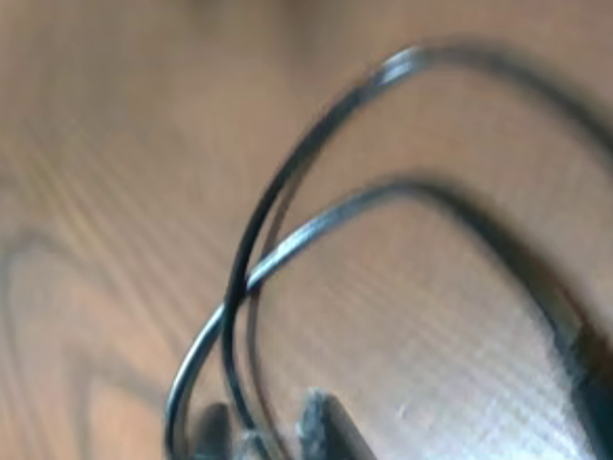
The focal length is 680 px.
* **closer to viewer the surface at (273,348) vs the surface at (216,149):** surface at (273,348)
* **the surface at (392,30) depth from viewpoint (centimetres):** 18.5
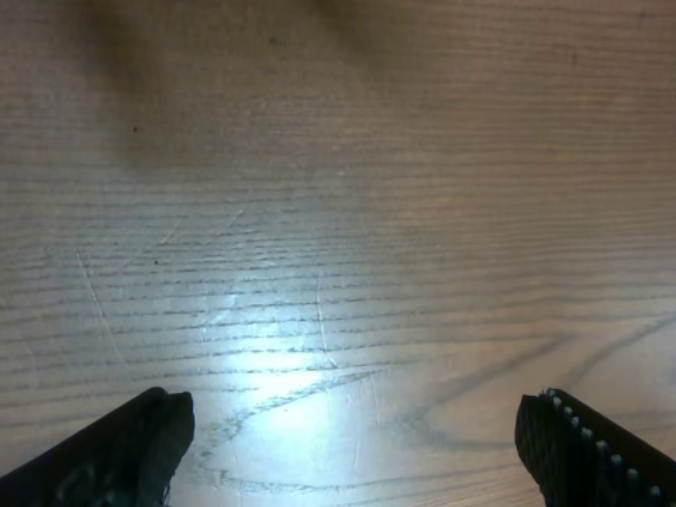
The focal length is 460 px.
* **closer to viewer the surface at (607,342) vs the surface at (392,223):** surface at (392,223)
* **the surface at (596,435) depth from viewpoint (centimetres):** 7.3
